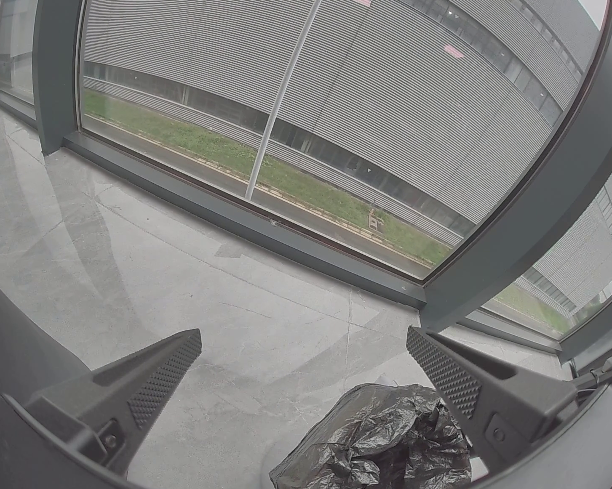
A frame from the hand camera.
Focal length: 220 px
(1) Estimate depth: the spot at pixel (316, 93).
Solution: 0.41 m
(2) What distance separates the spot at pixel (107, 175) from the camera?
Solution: 0.50 m
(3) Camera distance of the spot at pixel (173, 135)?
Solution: 0.51 m
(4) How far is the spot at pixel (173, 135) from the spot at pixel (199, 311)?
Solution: 0.48 m
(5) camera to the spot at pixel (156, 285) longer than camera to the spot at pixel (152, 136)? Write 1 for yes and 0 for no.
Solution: 0
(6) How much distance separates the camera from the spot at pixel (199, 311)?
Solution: 0.41 m
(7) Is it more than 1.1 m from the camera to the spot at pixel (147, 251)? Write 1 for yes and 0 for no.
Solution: 0
